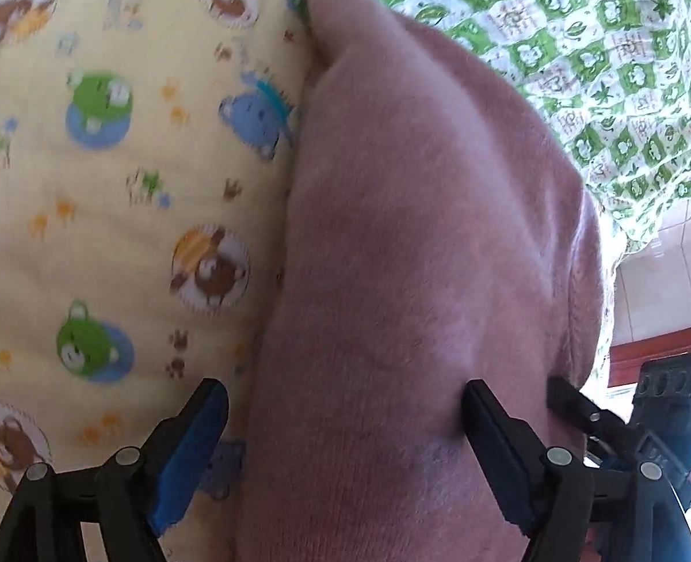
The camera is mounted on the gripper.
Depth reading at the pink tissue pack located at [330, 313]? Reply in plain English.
I don't see any pink tissue pack in this image.
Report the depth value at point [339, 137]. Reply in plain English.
Roughly 0.123 m.
